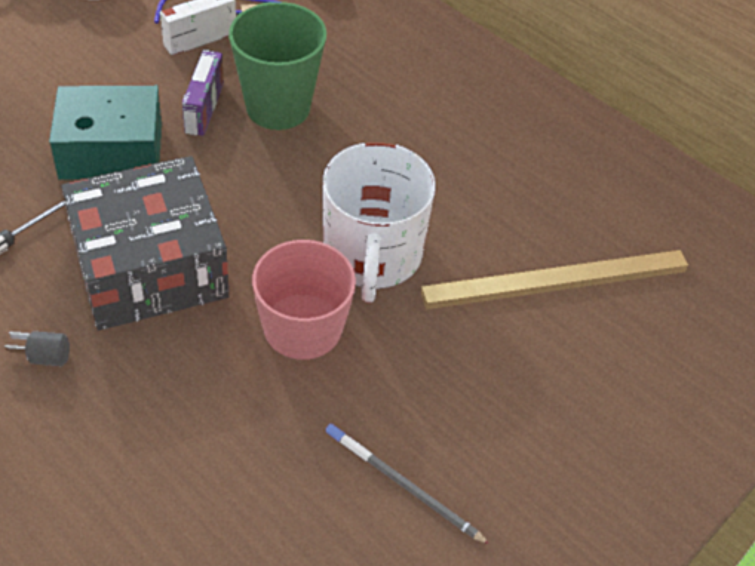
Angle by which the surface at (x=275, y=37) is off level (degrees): 82 degrees
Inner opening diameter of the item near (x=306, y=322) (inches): 3.0 in
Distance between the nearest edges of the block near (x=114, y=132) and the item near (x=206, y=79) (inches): 0.9 in
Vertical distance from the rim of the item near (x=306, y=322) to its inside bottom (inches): 2.4 in
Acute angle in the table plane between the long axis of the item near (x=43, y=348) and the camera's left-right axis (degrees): 3 degrees
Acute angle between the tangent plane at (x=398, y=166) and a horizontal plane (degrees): 89 degrees
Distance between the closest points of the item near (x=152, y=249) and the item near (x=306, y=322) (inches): 1.1 in
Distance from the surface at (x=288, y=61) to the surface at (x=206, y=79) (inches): 3.3 in
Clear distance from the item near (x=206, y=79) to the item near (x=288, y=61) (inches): 0.9 in
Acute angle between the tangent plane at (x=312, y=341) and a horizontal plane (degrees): 82 degrees
